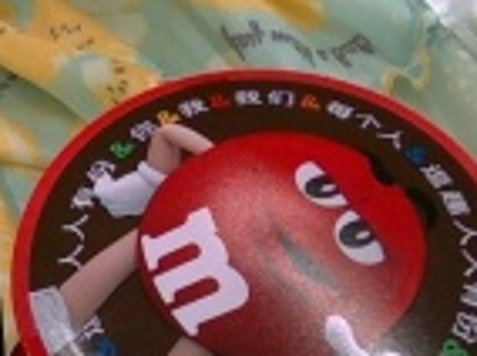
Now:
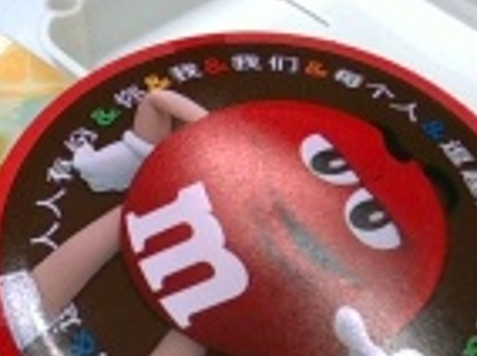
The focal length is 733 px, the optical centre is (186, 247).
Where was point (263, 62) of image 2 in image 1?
moved
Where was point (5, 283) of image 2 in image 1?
moved
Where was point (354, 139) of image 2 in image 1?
moved
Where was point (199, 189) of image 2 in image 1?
moved
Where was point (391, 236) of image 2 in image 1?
moved
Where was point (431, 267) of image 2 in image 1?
moved
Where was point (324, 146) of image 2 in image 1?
moved
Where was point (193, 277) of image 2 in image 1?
moved
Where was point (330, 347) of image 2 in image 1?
moved
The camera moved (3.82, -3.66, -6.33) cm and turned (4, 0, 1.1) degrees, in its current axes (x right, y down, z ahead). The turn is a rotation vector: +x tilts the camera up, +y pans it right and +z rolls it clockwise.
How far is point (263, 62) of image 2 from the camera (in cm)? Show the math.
Same point in image 1: it moved, so can't triangulate
Depth ≈ 9.9 cm
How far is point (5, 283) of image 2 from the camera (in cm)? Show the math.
Same point in image 1: it moved, so can't triangulate
Depth ≈ 8.1 cm
